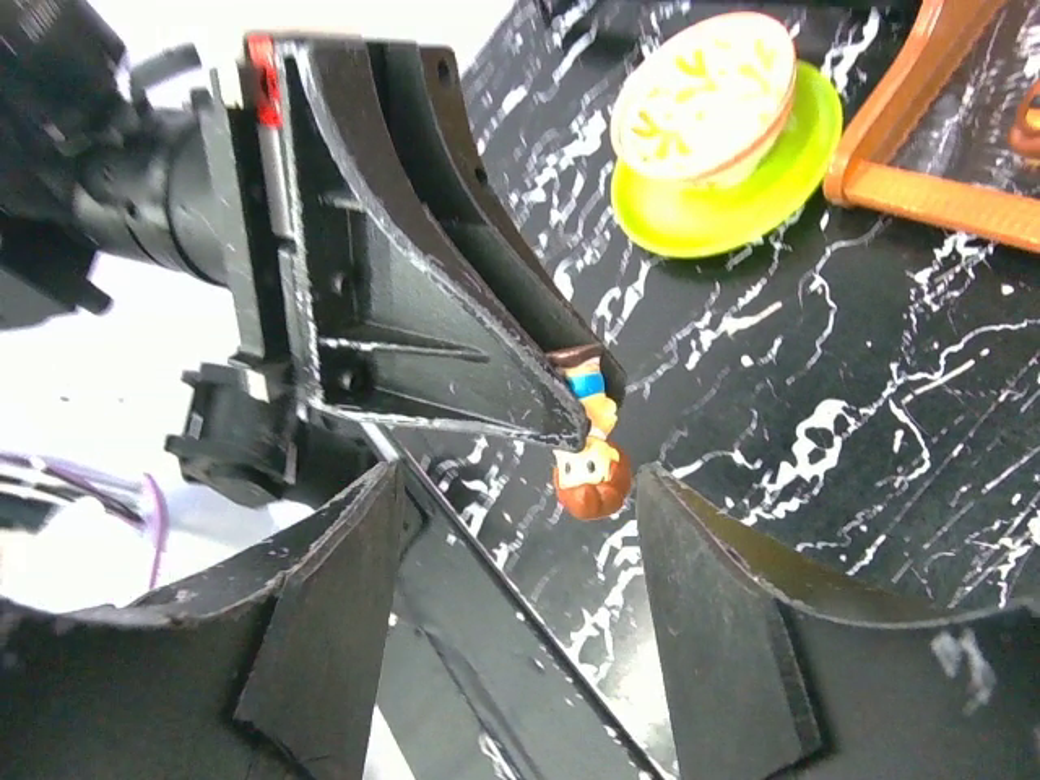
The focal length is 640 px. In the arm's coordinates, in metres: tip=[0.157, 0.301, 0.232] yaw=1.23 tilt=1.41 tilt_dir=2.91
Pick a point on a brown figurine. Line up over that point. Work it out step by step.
Brown figurine: pixel (590, 478)
Spot straight below the gripper: (599, 521)
Offset right in the picture ≈ 0.000 m
Offset up in the picture ≈ 0.011 m
Picture right, in the arm's axes = (cos(yaw), sin(yaw)) = (cos(1.23), sin(1.23)) = (0.334, 0.942)
Picture up, in the arm's axes = (-sin(yaw), cos(yaw)) = (-0.942, 0.334)
Move = offset right · picture right + offset up · picture up = 0.000 · (0.334, 0.942) + 0.011 · (-0.942, 0.334) = (-0.010, 0.004) m
Goal = tip + move = (0.157, 0.301) + (-0.010, 0.004) = (0.147, 0.305) m
Length of the move = √((-0.010)² + 0.004²) = 0.011 m
Lined up before the move (within 0.02 m)? 0.011 < 0.02, so yes
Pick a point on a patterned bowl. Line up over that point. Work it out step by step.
Patterned bowl: pixel (699, 114)
Spot straight below the gripper: (599, 521)
Offset right in the picture ≈ 0.018 m
Offset up in the picture ≈ 0.316 m
Picture right, in the arm's axes = (cos(yaw), sin(yaw)) = (cos(1.23), sin(1.23)) = (0.334, 0.942)
Picture up, in the arm's axes = (-sin(yaw), cos(yaw)) = (-0.942, 0.334)
Move = offset right · picture right + offset up · picture up = 0.018 · (0.334, 0.942) + 0.316 · (-0.942, 0.334) = (-0.292, 0.123) m
Goal = tip + move = (0.157, 0.301) + (-0.292, 0.123) = (-0.135, 0.424) m
Length of the move = √((-0.292)² + 0.123²) = 0.317 m
Lined up before the move (within 0.02 m)? 0.317 ≥ 0.02, so no
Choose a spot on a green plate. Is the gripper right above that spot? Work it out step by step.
Green plate: pixel (673, 218)
Spot straight below the gripper: (599, 521)
Offset right in the picture ≈ -0.016 m, ignoring height (the point only appears right of the landing spot because of the viewpoint)
Offset up in the picture ≈ 0.255 m
Picture right, in the arm's axes = (cos(yaw), sin(yaw)) = (cos(1.23), sin(1.23)) = (0.334, 0.942)
Picture up, in the arm's axes = (-sin(yaw), cos(yaw)) = (-0.942, 0.334)
Move = offset right · picture right + offset up · picture up = -0.016 · (0.334, 0.942) + 0.255 · (-0.942, 0.334) = (-0.246, 0.070) m
Goal = tip + move = (0.157, 0.301) + (-0.246, 0.070) = (-0.089, 0.371) m
Length of the move = √((-0.246)² + 0.070²) = 0.256 m
Lined up (within 0.02 m)? 0.256 ≥ 0.02, so no
